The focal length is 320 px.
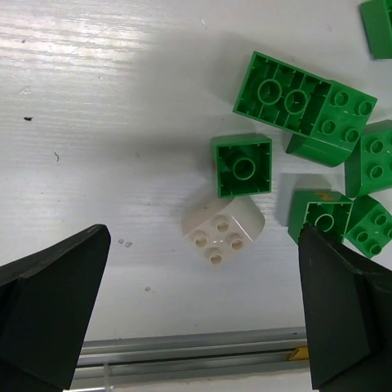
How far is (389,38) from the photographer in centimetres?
16.5

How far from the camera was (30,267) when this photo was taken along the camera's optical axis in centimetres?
9.6

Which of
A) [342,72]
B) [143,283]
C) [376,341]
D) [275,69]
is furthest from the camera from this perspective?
[143,283]

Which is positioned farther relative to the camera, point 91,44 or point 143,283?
point 143,283

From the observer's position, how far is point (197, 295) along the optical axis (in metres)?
0.23

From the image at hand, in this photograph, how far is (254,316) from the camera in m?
0.25

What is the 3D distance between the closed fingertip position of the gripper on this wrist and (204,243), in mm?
48

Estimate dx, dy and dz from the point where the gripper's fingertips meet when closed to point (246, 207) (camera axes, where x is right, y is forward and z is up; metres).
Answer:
(0.033, 0.050, 0.011)

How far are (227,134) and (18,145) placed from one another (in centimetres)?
11.9

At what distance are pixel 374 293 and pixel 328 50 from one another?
158 millimetres

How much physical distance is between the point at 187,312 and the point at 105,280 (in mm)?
66

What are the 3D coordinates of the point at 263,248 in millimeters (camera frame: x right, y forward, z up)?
(48, 227, -37)

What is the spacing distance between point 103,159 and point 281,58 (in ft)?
0.39

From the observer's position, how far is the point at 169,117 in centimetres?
18.6

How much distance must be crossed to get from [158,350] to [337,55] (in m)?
0.24

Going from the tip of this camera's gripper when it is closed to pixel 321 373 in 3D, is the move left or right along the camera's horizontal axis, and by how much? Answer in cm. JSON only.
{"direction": "right", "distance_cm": 4.4}

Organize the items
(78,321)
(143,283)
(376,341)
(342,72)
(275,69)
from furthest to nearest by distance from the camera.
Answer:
(143,283)
(342,72)
(275,69)
(78,321)
(376,341)

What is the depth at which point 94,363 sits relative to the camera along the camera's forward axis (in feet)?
0.84

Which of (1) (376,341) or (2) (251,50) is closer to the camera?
(1) (376,341)

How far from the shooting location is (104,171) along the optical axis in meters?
0.19

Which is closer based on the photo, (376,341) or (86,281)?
(376,341)

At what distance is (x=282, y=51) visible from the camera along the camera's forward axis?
0.18 metres

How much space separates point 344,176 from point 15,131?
20.4 cm

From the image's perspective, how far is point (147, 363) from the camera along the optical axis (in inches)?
10.34

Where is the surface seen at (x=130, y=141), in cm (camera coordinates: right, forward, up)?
(-3.8, 18.9, 3.2)

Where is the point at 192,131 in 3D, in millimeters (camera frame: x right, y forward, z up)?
(-2, 190, 38)

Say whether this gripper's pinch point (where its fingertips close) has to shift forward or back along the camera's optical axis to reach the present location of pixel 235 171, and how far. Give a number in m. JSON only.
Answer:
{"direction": "forward", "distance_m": 0.031}
